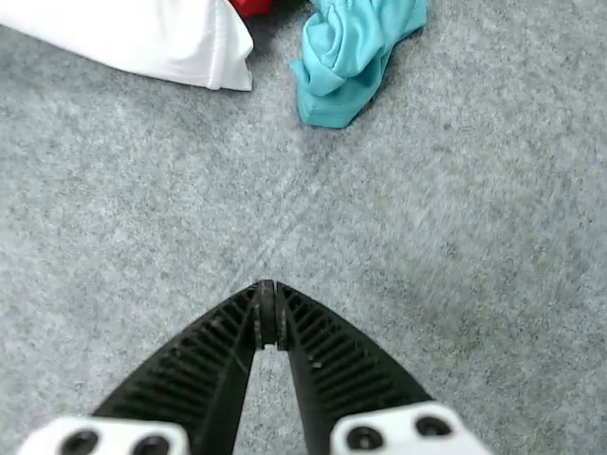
[request] If I'm looking through this camera, how far away is the surface at [75, 238]?
(A) 13.0 centimetres
(B) 23.9 centimetres
[reply] (B) 23.9 centimetres
[request] closer to camera: the surface at [313, 255] or the surface at [315, 82]?
(A) the surface at [315, 82]
(B) the surface at [313, 255]
[reply] (A) the surface at [315, 82]
[request] Answer this for the image: the white shirt @ [142, 37] closer to the camera than the surface at [370, 140]?
(A) Yes
(B) No
[reply] (A) Yes
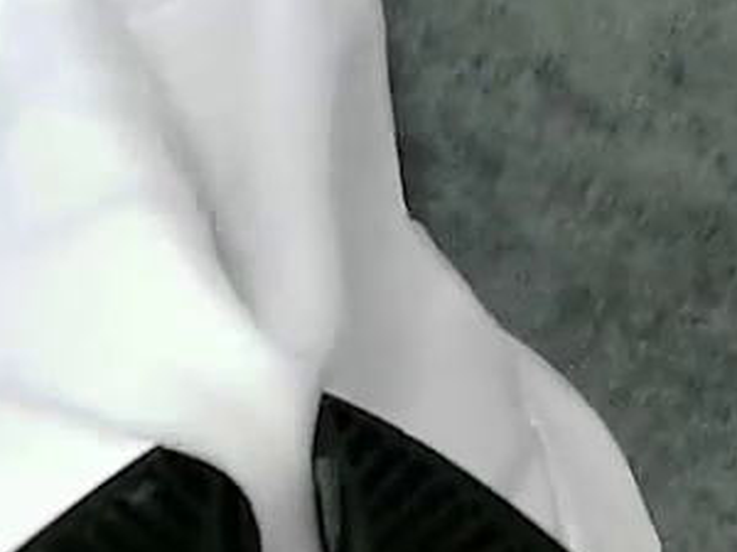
[request] If I'm looking through this camera, how far away is the surface at [413, 128]?
(A) 29.0 centimetres
(B) 13.9 centimetres
[reply] (A) 29.0 centimetres
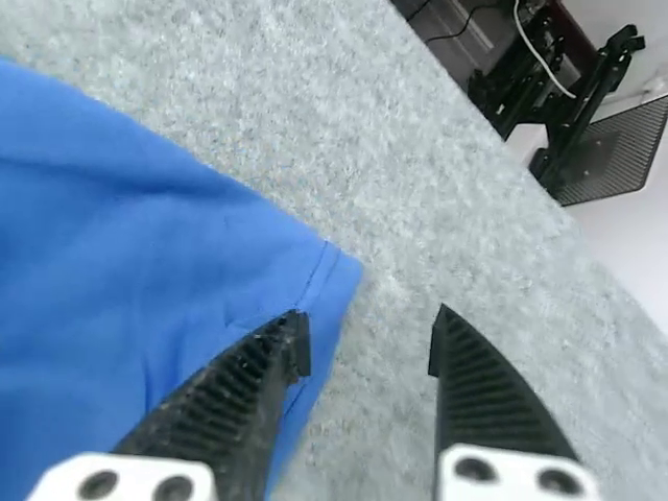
[request] If I'm looking through this camera, how far away is the surface at [335, 456]?
(A) 19.7 centimetres
(B) 9.1 centimetres
(C) 13.4 centimetres
(D) 28.9 centimetres
[reply] (A) 19.7 centimetres
